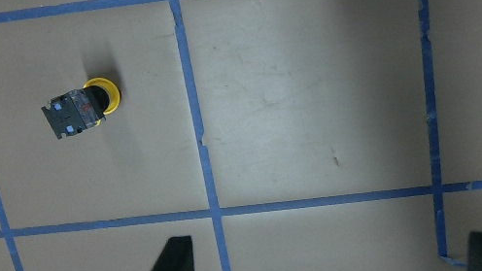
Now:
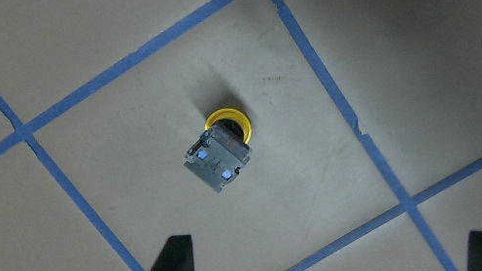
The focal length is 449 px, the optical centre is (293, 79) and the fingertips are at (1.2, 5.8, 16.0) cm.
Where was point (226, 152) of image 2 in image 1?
[76, 113]
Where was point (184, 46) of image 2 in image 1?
[93, 18]
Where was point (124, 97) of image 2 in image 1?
[32, 36]
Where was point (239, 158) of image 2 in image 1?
[84, 122]
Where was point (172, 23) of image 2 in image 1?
out of view
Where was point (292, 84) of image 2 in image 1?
[163, 84]
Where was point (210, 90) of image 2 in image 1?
[100, 60]
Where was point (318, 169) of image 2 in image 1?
[158, 156]
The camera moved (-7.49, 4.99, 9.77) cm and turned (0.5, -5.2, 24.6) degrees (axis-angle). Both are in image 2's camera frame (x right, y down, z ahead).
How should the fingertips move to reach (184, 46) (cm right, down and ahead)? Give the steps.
Match in image 1: (93, 18)
Lens distortion: small
With the camera's turn undone = (93, 18) rotated by (-0.5, 5.2, -24.6) degrees = (133, 101)
Shift in y = 101 - 46 = 55 px
Pixels from centre = 101 - 79 = 22 px
Depth = (focal length * move down - pixels from centre * move ahead) / shift = (449 * 4.99 - 22 * 9.77) / 55 = (2240.51 - 214.94) / 55 = 2025.57 / 55 = 36.8 cm
Right of the camera = (x - centre x) * depth / focal length = (184 - 293) * 36.8 / 449 = -8.9 cm
Down from the camera = (y - centre y) * depth / focal length = (46 - 79) * 36.8 / 449 = -2.7 cm
From the fingertips = (right, down, depth) - fingertips = (-8.9, -2.7, 36.8) - (1.2, 5.8, 16.0) = (-10.1, -8.5, 20.8) cm
Would the fingertips close on that exact spot? no
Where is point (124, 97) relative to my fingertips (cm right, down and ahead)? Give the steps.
Match in image 1: (32, 36)
Lens distortion: small
With the camera's turn undone = (32, 36) rotated by (-0.5, 5.2, -24.6) degrees = (89, 141)
Shift in y = 141 - 97 = 44 px
Pixels from centre = 141 - 79 = 62 px
Depth = (focal length * move down - pixels from centre * move ahead) / shift = (449 * 4.99 - 62 * 9.77) / 44 = (2240.51 - 605.74) / 44 = 1634.77 / 44 = 37.2 cm
Right of the camera = (x - centre x) * depth / focal length = (124 - 293) * 37.2 / 449 = -14.0 cm
Down from the camera = (y - centre y) * depth / focal length = (97 - 79) * 37.2 / 449 = 1.5 cm
From the fingertips = (right, down, depth) - fingertips = (-14.0, 1.5, 37.2) - (1.2, 5.8, 16.0) = (-15.2, -4.3, 21.2) cm
Would the fingertips close on that exact spot? no
